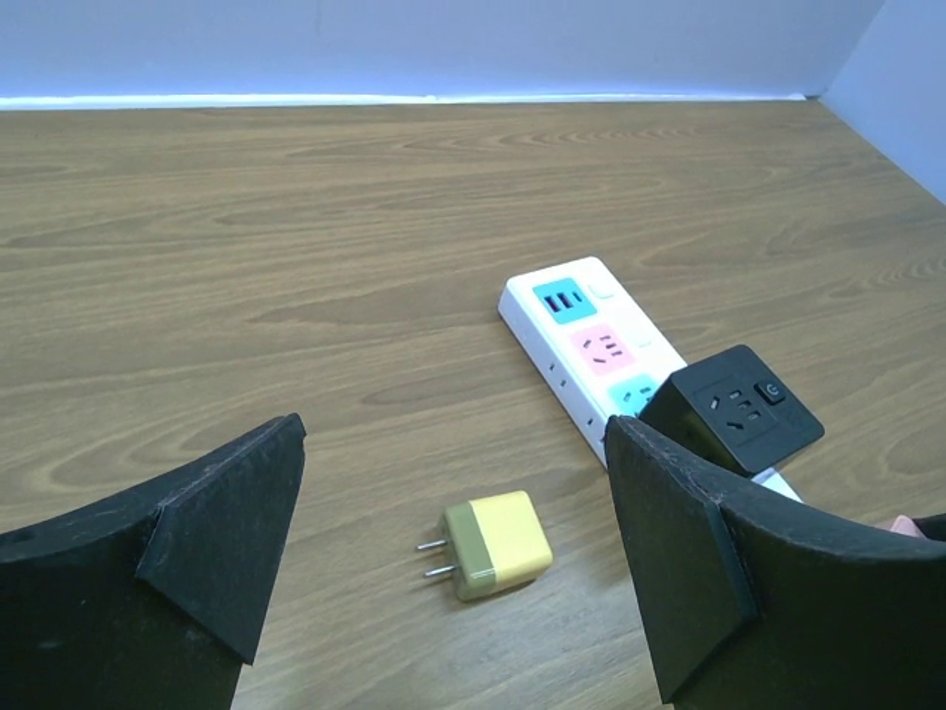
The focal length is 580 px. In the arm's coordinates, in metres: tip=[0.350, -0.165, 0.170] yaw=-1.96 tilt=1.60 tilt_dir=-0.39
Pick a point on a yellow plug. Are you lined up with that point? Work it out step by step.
Yellow plug: pixel (494, 543)
Where the gripper would land if lowered vertically: (399, 616)
Error right in the image ≈ 0.040 m
Error up in the image ≈ 0.027 m
Image right, in the arm's axes = (cos(yaw), sin(yaw)) = (cos(-1.96), sin(-1.96)) = (-0.379, -0.925)
Image up, in the arm's axes = (-sin(yaw), cos(yaw)) = (0.925, -0.379)
Move = error right * image right + error up * image up = 0.040 * (-0.379, -0.925) + 0.027 * (0.925, -0.379) = (0.010, -0.047) m
Target = tip + move = (0.350, -0.165) + (0.010, -0.047) = (0.360, -0.212) m
Length of the move = sqrt(0.010^2 + (-0.047)^2) = 0.048 m
Lined up (within 0.02 m)? 0.048 >= 0.02, so no
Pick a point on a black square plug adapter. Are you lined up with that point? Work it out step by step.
Black square plug adapter: pixel (725, 407)
Where the gripper would land if lowered vertically: (399, 616)
Error right in the image ≈ 0.136 m
Error up in the image ≈ 0.072 m
Image right, in the arm's axes = (cos(yaw), sin(yaw)) = (cos(-1.96), sin(-1.96)) = (-0.379, -0.925)
Image up, in the arm's axes = (-sin(yaw), cos(yaw)) = (0.925, -0.379)
Move = error right * image right + error up * image up = 0.136 * (-0.379, -0.925) + 0.072 * (0.925, -0.379) = (0.015, -0.153) m
Target = tip + move = (0.350, -0.165) + (0.015, -0.153) = (0.365, -0.318) m
Length of the move = sqrt(0.015^2 + (-0.153)^2) = 0.154 m
Lined up (within 0.02 m)? 0.154 >= 0.02, so no
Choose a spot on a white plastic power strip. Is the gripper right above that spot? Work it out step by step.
White plastic power strip: pixel (602, 355)
Where the gripper would land if lowered vertically: (399, 616)
Error right in the image ≈ 0.108 m
Error up in the image ≈ 0.146 m
Image right, in the arm's axes = (cos(yaw), sin(yaw)) = (cos(-1.96), sin(-1.96)) = (-0.379, -0.925)
Image up, in the arm's axes = (-sin(yaw), cos(yaw)) = (0.925, -0.379)
Move = error right * image right + error up * image up = 0.108 * (-0.379, -0.925) + 0.146 * (0.925, -0.379) = (0.094, -0.155) m
Target = tip + move = (0.350, -0.165) + (0.094, -0.155) = (0.444, -0.320) m
Length of the move = sqrt(0.094^2 + (-0.155)^2) = 0.181 m
Lined up (within 0.02 m)? 0.181 >= 0.02, so no
